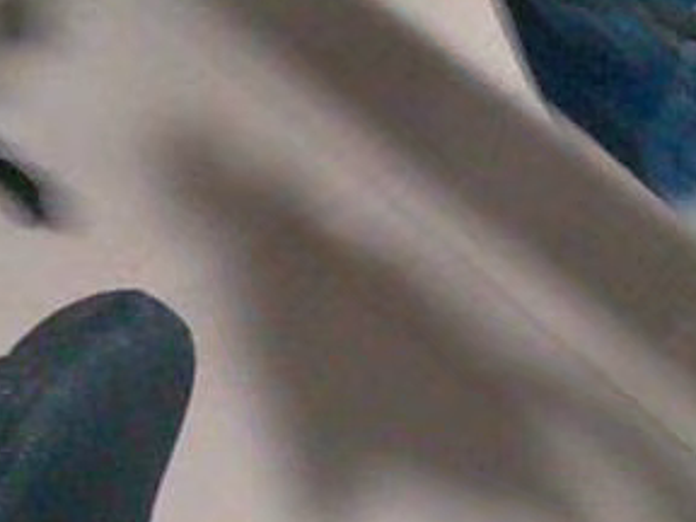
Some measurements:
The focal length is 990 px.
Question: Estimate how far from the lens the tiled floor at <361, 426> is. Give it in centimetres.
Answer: 91.2 centimetres

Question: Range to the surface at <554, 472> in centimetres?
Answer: 92.6 centimetres

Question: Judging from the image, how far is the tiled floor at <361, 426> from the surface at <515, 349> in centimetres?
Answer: 20.2 centimetres

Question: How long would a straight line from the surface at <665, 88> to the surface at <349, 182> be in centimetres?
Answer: 83.0 centimetres

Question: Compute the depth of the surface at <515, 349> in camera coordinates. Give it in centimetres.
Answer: 101.5 centimetres

